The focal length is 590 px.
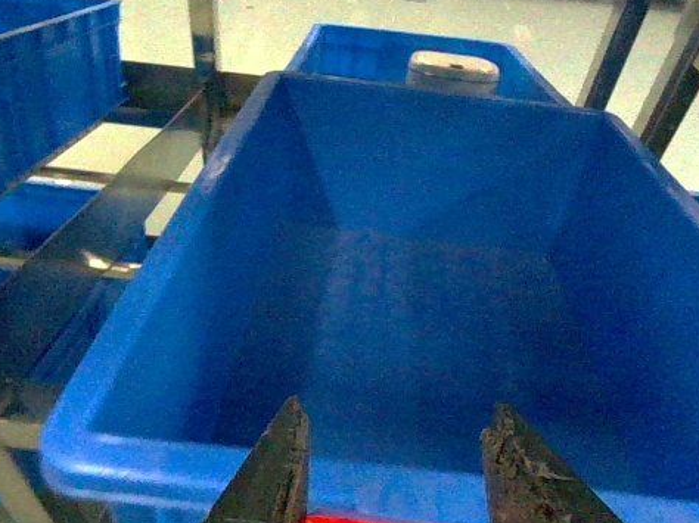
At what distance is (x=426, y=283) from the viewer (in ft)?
2.030

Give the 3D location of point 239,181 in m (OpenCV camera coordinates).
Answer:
(-0.082, -0.059, 0.440)

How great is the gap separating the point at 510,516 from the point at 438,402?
1.366 feet

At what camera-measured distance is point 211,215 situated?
0.369 metres

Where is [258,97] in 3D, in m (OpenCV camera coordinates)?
(-0.082, -0.149, 0.542)

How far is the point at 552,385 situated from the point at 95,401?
401 millimetres

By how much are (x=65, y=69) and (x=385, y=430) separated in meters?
0.688

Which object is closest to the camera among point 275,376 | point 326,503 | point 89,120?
point 326,503

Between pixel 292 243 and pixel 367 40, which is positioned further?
pixel 367 40

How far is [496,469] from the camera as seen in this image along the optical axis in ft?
0.284

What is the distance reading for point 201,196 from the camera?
1.212ft

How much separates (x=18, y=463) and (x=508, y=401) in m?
0.408

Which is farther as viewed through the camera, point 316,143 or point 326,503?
point 316,143

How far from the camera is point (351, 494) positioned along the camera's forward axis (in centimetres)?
20.4

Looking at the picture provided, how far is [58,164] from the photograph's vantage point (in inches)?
37.99

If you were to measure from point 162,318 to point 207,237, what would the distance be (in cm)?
8.4

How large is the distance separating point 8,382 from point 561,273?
1.762 feet

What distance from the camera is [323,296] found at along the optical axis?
1.915 feet

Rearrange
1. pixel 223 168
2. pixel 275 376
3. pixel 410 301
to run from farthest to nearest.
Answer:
pixel 410 301 > pixel 275 376 > pixel 223 168

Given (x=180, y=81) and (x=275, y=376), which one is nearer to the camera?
(x=275, y=376)

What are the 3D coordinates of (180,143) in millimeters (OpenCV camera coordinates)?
(-250, -175, 876)

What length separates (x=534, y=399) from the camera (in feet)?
1.626

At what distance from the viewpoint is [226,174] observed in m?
0.403
